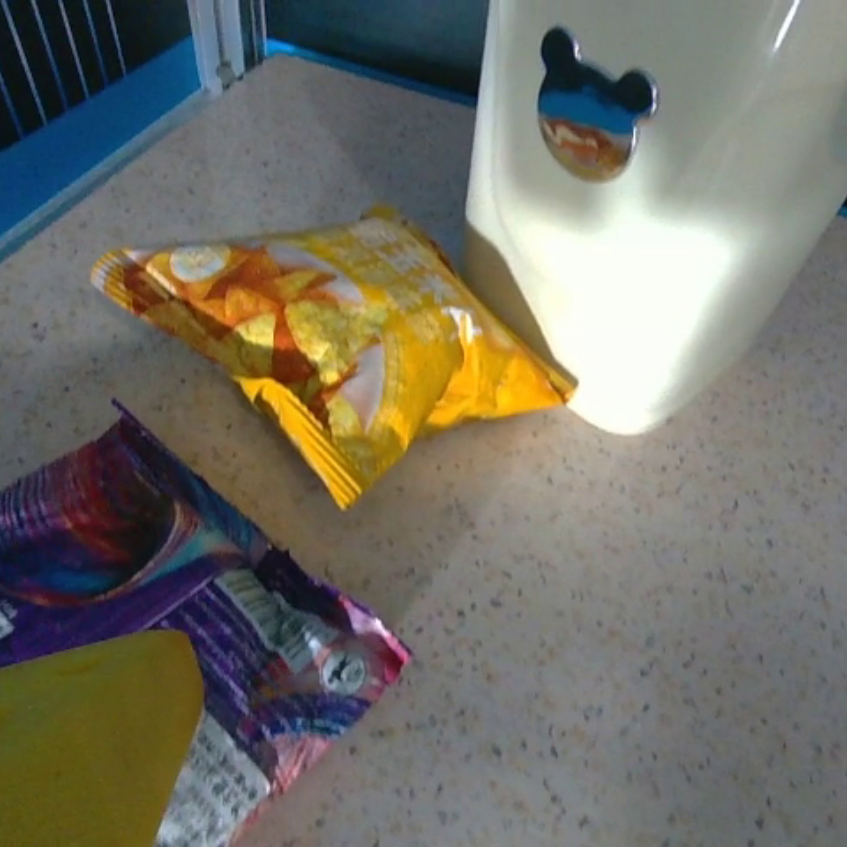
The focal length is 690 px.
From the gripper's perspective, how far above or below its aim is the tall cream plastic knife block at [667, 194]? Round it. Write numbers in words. Up four centimetres.
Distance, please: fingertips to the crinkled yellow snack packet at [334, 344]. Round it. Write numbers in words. Sixteen centimetres.
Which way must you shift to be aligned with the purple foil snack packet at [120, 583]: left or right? Left.
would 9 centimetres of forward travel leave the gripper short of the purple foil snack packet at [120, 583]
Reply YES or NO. NO.
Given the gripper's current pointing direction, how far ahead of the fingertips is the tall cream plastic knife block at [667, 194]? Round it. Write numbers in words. Sixteen centimetres.
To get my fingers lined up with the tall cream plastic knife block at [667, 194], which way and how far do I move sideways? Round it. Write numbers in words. Right four centimetres.
